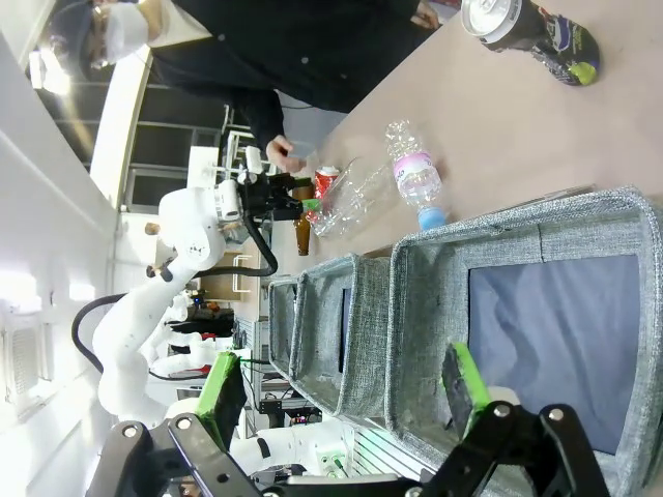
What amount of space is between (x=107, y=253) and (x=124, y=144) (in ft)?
5.373

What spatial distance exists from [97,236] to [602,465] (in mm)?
5264

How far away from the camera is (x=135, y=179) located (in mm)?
5259

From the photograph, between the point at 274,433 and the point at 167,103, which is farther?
the point at 167,103

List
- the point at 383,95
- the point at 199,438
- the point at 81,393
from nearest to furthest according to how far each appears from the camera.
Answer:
the point at 199,438 < the point at 383,95 < the point at 81,393

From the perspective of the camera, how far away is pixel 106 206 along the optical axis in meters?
4.658

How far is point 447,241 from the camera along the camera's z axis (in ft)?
1.237

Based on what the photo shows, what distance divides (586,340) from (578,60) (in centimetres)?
23.1

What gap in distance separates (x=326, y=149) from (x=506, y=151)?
57.9 cm

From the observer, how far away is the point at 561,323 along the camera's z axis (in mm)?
279

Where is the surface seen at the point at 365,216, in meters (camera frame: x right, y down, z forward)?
(0.059, -0.069, 0.674)

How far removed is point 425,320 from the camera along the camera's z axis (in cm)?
41.7

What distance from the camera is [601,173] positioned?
0.253 metres

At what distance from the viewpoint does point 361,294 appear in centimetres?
46.6

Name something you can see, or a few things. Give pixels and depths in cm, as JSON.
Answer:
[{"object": "black can", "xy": [524, 26], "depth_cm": 20.1}]

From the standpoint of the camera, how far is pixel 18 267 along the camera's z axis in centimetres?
215.1

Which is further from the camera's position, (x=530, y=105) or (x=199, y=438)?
(x=530, y=105)

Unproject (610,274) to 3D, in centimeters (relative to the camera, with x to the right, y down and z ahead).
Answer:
(21.6, 1.5, 23.6)
